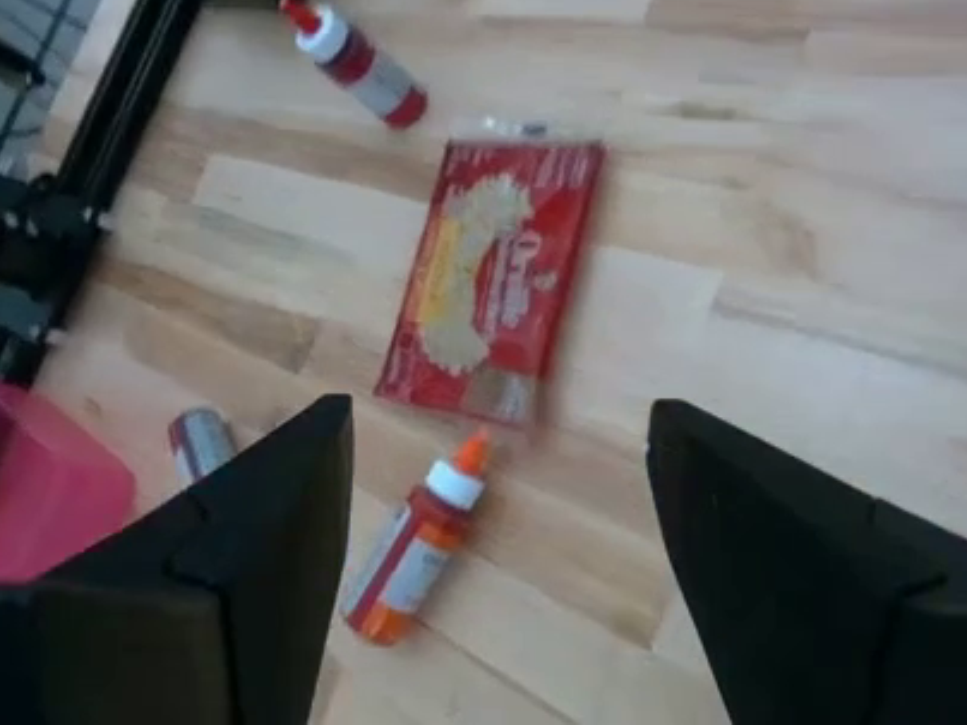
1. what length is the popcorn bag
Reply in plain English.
Lengthwise, the popcorn bag comes in at around 159 mm.
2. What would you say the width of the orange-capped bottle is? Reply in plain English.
The orange-capped bottle measures 33 mm across.
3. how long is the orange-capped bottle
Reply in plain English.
The real-world length of the orange-capped bottle comes to approximately 111 mm.
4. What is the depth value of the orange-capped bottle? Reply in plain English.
From the viewpoint of this photo, the orange-capped bottle is 388 mm away.
